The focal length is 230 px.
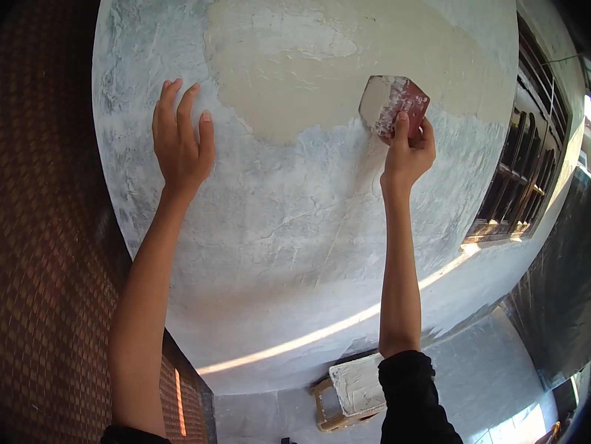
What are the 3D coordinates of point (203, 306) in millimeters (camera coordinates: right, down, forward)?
(-230, 213, 511)

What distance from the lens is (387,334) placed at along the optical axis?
29.7 centimetres

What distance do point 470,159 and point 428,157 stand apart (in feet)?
0.952

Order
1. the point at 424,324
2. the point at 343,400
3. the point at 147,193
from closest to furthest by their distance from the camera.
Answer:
the point at 147,193, the point at 343,400, the point at 424,324

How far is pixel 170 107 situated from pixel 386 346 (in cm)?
45.4

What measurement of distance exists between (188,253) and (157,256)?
7.45 inches

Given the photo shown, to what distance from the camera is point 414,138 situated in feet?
0.951

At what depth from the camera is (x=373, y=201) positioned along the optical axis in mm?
420

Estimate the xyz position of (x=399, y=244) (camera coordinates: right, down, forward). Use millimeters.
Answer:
(146, 31, 294)

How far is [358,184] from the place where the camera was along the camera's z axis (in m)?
0.391

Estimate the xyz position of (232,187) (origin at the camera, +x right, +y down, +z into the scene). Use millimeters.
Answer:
(-100, -55, 348)

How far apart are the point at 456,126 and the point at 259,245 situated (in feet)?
1.577

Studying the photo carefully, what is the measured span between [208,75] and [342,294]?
0.590 m

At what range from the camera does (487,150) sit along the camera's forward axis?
41.0 centimetres

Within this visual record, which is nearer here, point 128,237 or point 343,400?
point 128,237

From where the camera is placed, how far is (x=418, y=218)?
0.478m

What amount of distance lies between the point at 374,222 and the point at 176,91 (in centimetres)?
42.4

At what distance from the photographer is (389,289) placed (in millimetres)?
306

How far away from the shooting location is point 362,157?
0.363m

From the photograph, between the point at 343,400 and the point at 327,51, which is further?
the point at 343,400

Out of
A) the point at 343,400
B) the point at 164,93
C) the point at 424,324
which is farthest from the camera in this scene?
the point at 424,324

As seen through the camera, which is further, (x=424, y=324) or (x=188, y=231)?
(x=424, y=324)

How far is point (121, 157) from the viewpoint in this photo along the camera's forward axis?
0.877ft
